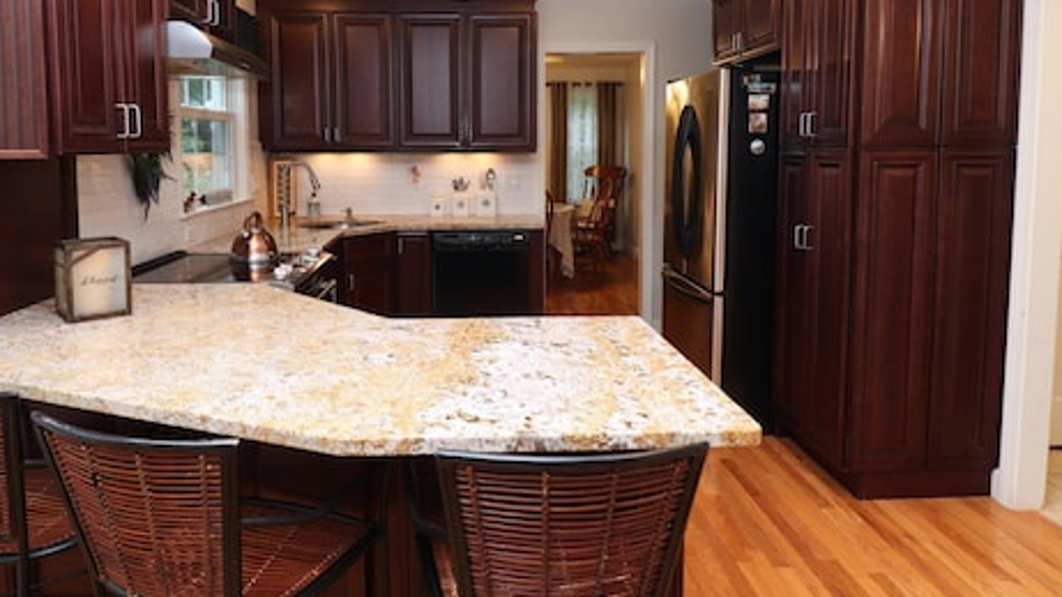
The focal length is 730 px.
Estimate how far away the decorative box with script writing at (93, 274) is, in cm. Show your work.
Opposite edges: (92, 237), (92, 320)
Actual size ≈ 23.6 cm
Apparent size = 320 − 237 = 83 px
Distance = focal length × actual size / apparent size = 730 × 23.6 / 83 = 207.6 cm
